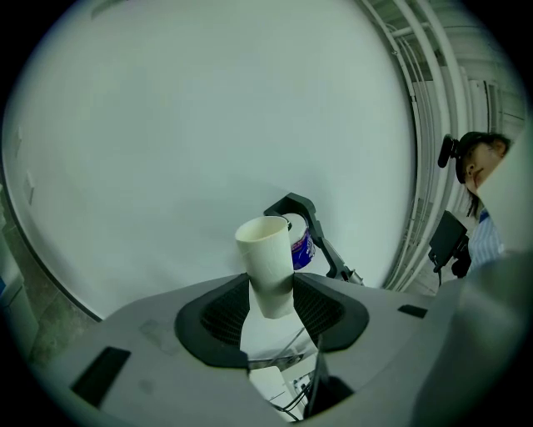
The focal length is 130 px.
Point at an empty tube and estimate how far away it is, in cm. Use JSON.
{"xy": [266, 254], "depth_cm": 9.7}
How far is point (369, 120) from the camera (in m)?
0.38
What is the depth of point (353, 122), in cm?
35.4
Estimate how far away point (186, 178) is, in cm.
24.0
